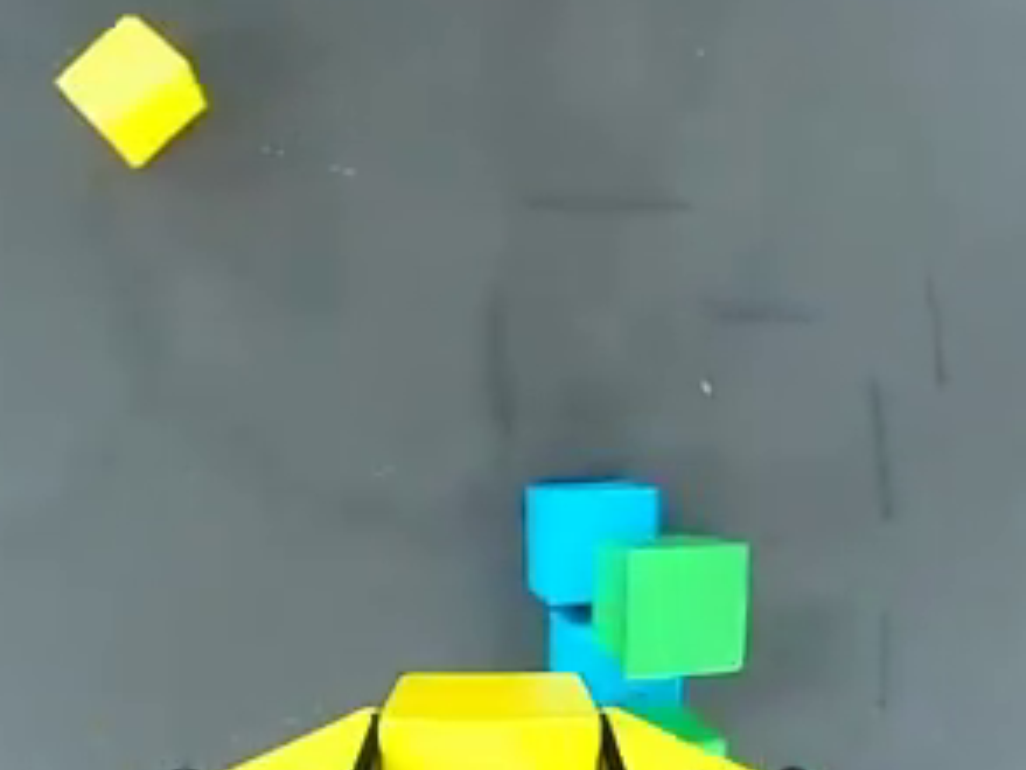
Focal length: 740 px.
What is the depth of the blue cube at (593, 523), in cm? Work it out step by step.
Physical size ≈ 3.0 cm
Edges: (593, 481), (593, 600)
Size in the image = 600 - 481 = 119 px
Distance from the camera = focal length * physical size / size in the image = 740 * 3.0 / 119 = 18.7 cm
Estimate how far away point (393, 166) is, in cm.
20.8
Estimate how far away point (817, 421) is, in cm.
22.5
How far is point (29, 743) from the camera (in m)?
0.187
